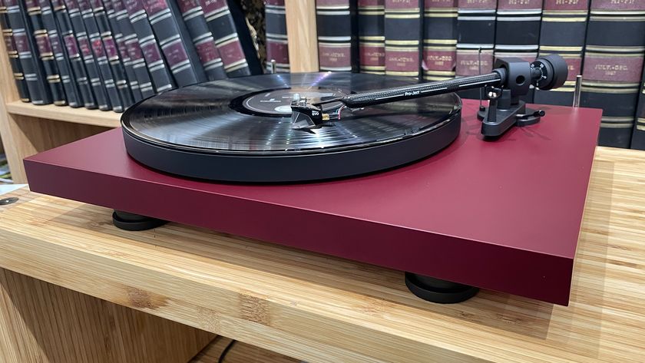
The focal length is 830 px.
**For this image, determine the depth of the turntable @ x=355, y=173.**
0.689 meters

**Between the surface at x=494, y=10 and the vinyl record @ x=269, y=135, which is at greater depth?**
the surface at x=494, y=10

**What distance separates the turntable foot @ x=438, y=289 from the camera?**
0.650 meters

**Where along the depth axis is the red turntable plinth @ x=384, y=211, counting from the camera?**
0.627 meters

